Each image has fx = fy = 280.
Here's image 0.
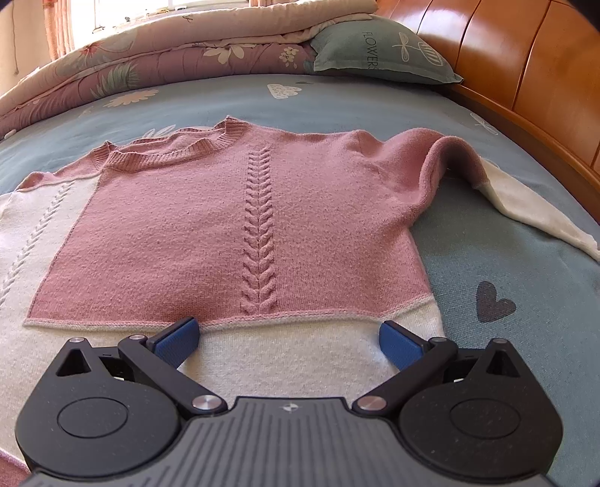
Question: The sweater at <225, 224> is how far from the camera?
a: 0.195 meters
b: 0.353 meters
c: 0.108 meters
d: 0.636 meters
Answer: a: 0.195 meters

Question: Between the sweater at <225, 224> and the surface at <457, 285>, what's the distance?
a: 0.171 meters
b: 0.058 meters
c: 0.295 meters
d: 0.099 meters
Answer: a: 0.171 meters

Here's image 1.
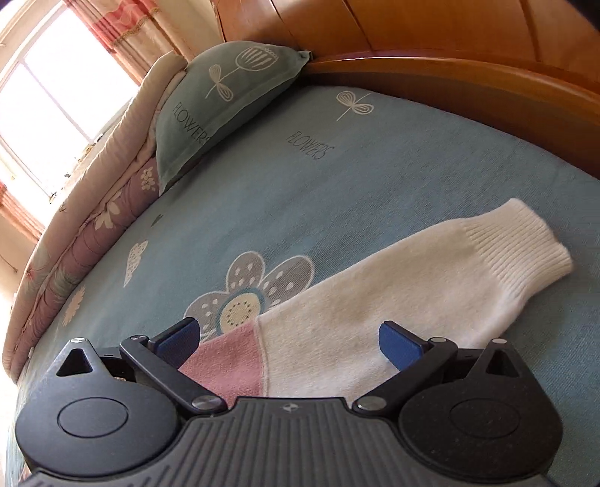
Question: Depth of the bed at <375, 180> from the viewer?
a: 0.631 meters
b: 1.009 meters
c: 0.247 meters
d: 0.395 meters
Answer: c: 0.247 meters

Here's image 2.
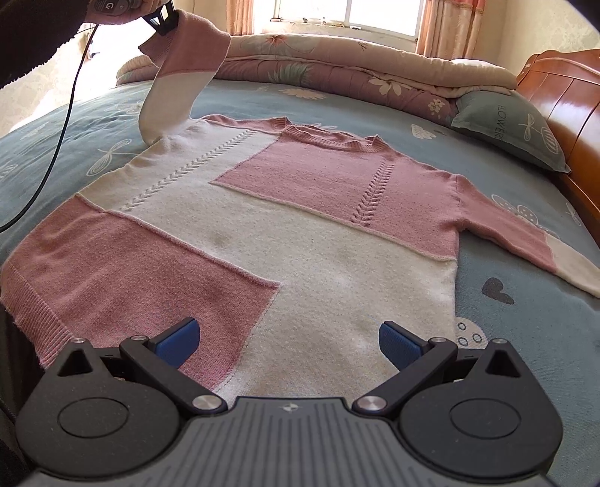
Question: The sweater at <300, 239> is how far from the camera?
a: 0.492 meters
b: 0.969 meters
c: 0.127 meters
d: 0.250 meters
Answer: d: 0.250 meters

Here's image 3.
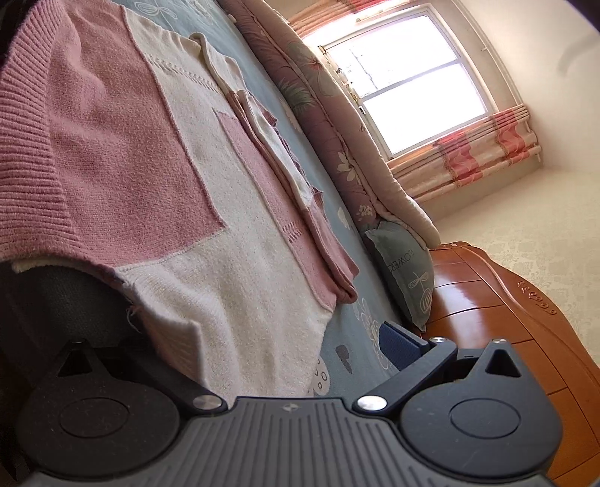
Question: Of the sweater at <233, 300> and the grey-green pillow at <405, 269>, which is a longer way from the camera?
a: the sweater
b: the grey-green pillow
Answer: b: the grey-green pillow

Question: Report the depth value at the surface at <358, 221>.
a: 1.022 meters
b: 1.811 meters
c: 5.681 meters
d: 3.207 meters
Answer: a: 1.022 meters

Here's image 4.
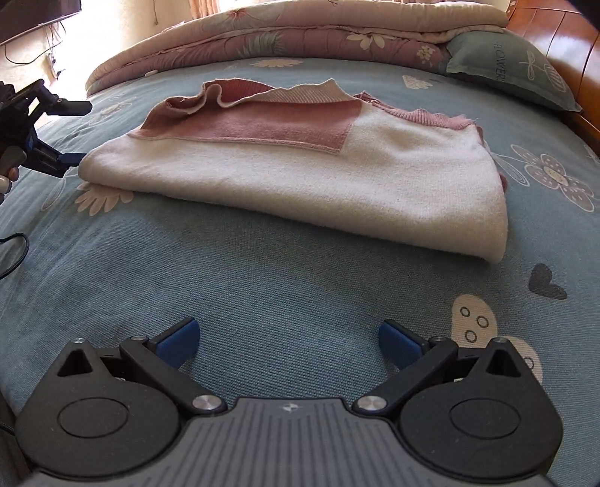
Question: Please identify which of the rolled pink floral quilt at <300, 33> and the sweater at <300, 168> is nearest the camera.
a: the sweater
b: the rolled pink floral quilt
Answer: a: the sweater

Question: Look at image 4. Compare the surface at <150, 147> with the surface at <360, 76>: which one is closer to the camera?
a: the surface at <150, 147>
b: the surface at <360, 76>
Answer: a: the surface at <150, 147>

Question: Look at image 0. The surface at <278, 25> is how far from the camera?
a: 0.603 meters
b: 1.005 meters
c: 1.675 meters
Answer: a: 0.603 meters

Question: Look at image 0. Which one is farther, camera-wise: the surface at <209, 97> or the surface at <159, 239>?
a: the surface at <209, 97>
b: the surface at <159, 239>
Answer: a: the surface at <209, 97>

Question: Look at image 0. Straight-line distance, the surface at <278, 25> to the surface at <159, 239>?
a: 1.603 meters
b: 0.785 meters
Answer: b: 0.785 meters

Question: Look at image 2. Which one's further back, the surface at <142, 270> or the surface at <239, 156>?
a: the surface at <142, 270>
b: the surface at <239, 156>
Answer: b: the surface at <239, 156>

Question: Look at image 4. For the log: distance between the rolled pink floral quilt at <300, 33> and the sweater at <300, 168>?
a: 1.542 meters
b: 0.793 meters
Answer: b: 0.793 meters

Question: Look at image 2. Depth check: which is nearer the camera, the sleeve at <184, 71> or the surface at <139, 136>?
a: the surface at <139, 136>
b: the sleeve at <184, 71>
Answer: b: the sleeve at <184, 71>

